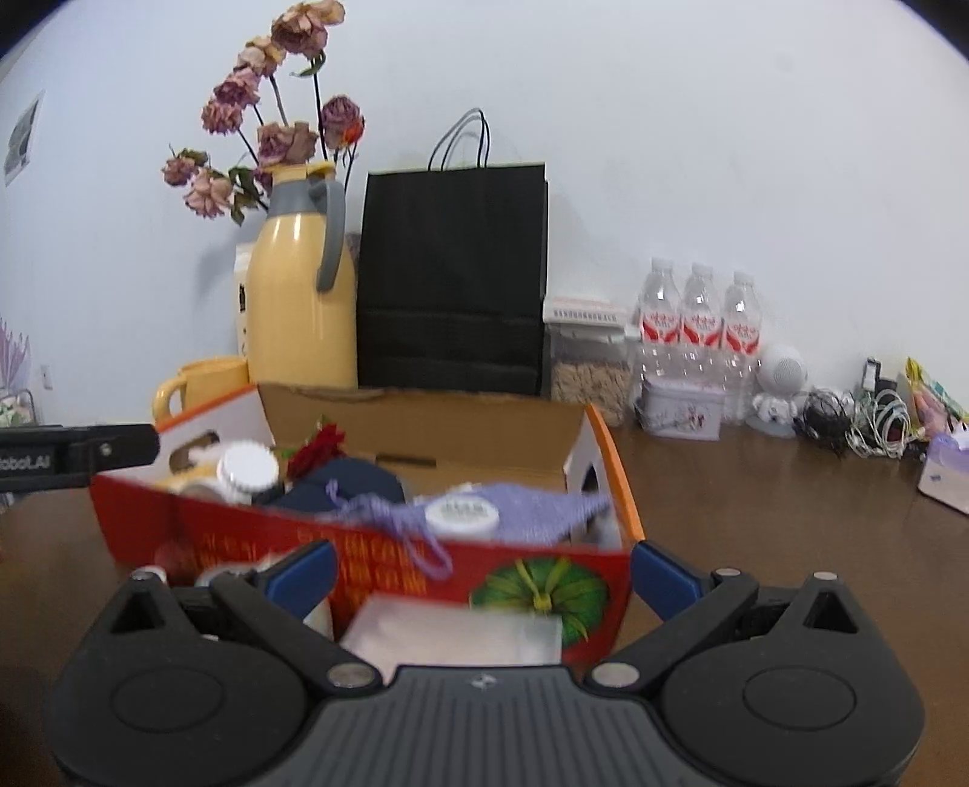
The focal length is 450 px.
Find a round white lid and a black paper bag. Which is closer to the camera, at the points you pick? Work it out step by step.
Round white lid: pixel (464, 515), depth ≈ 24.4 cm
Black paper bag: pixel (452, 279), depth ≈ 55.7 cm
Depths: 24.4 < 55.7
Closer to the camera: round white lid
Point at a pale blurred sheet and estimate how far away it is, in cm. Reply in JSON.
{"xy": [455, 630], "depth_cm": 16.6}
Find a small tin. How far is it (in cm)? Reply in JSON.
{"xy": [682, 409], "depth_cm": 52.1}
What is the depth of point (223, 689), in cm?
4.6
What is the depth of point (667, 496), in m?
0.38
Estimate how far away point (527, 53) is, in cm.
51.4
